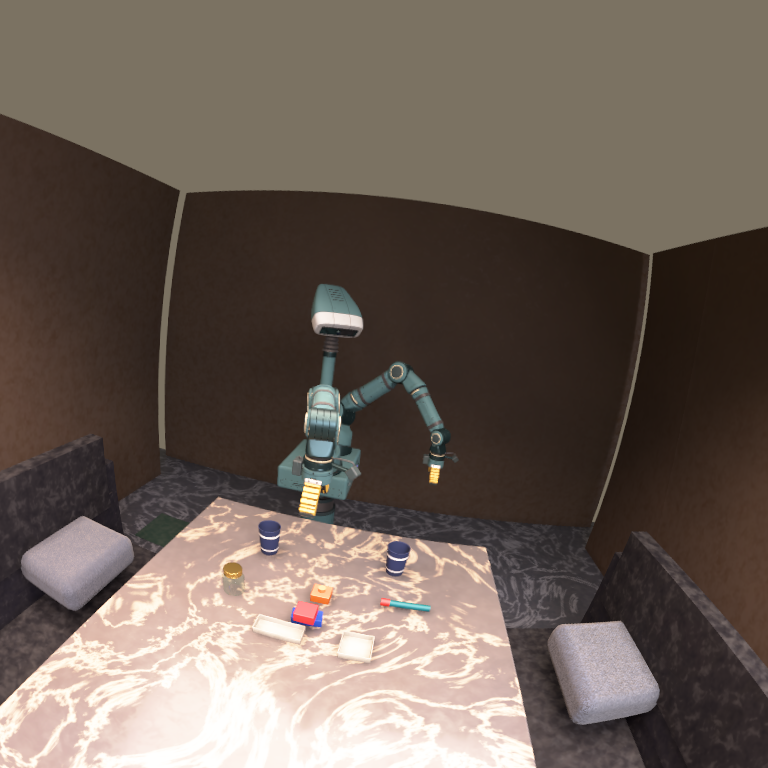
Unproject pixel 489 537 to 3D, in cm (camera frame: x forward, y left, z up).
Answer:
(282.5, -85.6, -124.5)

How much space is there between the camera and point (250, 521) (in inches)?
55.70

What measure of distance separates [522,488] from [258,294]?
2782 millimetres

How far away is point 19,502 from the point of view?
3.042 feet

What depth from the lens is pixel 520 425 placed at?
296.1cm

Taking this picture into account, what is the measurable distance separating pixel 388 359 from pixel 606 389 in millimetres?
1873

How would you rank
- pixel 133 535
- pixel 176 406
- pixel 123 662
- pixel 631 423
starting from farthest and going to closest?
pixel 176 406, pixel 631 423, pixel 133 535, pixel 123 662

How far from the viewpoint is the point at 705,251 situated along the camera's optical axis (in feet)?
5.383

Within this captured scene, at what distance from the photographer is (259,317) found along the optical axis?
3.006 m

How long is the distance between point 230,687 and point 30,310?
2053mm

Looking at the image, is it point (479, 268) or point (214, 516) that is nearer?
point (214, 516)

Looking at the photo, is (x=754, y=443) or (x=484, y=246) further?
(x=484, y=246)

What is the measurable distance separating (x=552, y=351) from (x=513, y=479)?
1124 millimetres

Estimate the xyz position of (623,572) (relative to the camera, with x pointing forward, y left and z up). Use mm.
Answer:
(1259, -1026, -807)

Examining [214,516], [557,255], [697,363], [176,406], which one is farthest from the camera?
[176,406]

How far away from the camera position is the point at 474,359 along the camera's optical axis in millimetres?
2908

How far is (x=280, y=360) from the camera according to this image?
3.051 metres

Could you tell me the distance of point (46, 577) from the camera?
34.87 inches

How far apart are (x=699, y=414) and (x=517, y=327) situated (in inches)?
60.62

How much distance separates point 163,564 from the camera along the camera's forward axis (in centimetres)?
102.3

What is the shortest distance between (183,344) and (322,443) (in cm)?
290.6

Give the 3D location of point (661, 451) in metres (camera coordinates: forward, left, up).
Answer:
(1.982, -1.805, -0.439)

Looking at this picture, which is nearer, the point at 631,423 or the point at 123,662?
the point at 123,662
